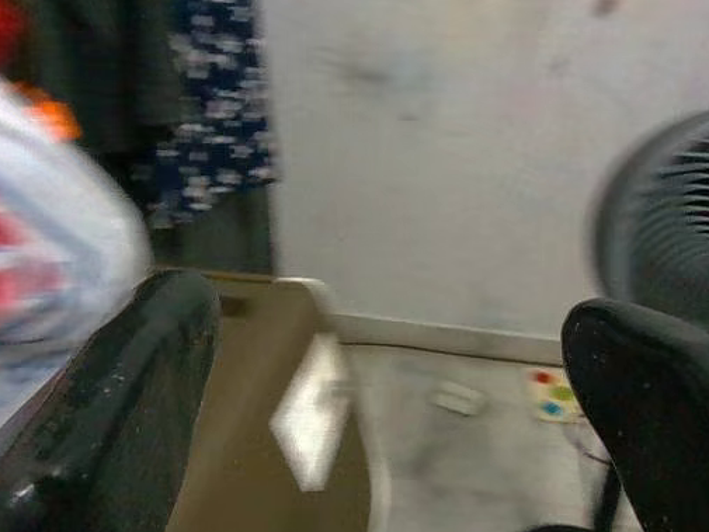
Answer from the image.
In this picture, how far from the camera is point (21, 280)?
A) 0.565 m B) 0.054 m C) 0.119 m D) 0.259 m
D) 0.259 m
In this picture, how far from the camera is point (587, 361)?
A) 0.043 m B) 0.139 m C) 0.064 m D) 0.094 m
D) 0.094 m
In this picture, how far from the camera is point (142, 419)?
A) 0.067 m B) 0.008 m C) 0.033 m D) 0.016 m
A) 0.067 m
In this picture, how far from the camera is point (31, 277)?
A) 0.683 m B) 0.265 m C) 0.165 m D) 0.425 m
B) 0.265 m
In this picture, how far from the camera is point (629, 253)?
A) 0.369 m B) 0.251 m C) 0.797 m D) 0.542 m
D) 0.542 m
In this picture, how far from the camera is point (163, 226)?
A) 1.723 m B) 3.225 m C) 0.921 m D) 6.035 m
C) 0.921 m
